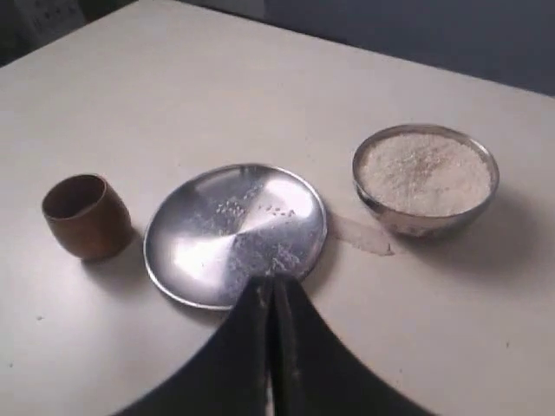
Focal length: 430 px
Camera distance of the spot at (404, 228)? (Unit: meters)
0.40 meters

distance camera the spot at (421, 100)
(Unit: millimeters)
616 millimeters

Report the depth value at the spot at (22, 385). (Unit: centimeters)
39 centimeters

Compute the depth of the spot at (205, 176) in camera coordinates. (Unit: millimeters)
539 millimeters

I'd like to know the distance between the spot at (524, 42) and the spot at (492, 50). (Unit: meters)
0.06 meters

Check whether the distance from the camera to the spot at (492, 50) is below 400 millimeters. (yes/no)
no

